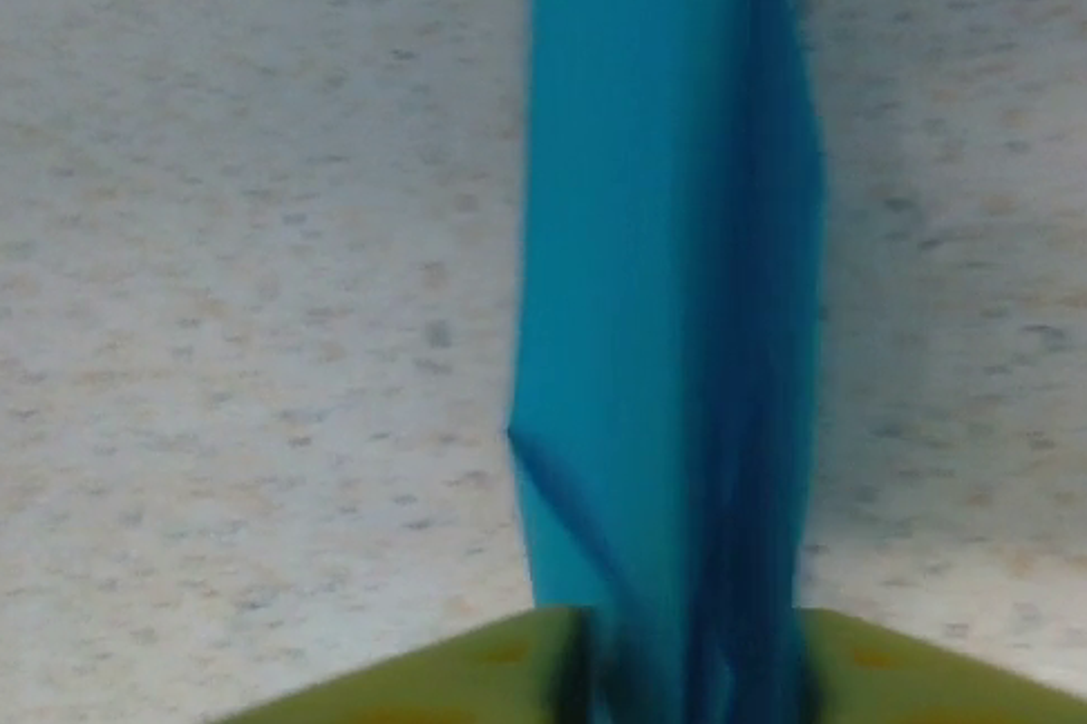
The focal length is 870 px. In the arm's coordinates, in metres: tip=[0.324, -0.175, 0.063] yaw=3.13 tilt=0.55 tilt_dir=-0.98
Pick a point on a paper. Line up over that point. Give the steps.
Paper: pixel (663, 403)
Going straight down, the gripper lands at: (781, 543)
Offset right in the picture: about -0.018 m
Offset up in the picture: about 0.021 m
Picture right, in the arm's axes = (cos(yaw), sin(yaw)) = (cos(3.13), sin(3.13)) = (-1.000, 0.012)
Picture up, in the arm's axes = (-sin(yaw), cos(yaw)) = (-0.012, -1.000)
Move = offset right * picture right + offset up * picture up = -0.018 * (-1.000, 0.012) + 0.021 * (-0.012, -1.000) = (0.018, -0.021) m
New position = tip + move = (0.324, -0.175) + (0.018, -0.021) = (0.342, -0.196) m
Distance to move = sqrt(0.018^2 + (-0.021)^2) = 0.028 m
Lined up before moving (within 0.02 m)? 0.028 >= 0.02, so no
